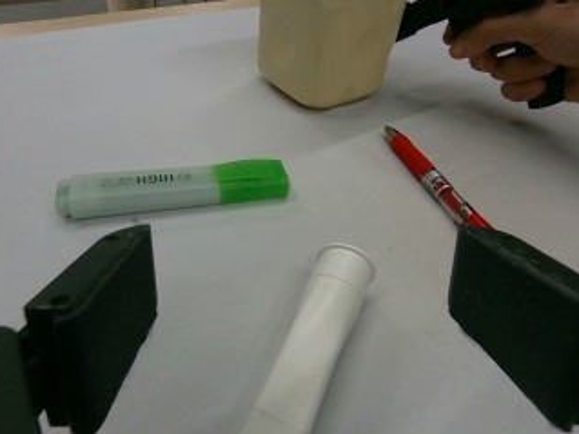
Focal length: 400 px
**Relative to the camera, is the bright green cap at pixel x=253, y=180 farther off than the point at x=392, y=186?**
nope

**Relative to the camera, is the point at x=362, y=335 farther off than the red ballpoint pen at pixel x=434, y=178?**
nope

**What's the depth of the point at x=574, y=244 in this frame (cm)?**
23.1 centimetres

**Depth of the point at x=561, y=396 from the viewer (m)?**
0.070 metres

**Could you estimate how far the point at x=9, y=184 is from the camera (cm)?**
21.0 centimetres

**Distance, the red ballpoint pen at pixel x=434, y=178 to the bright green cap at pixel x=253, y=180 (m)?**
0.111 metres

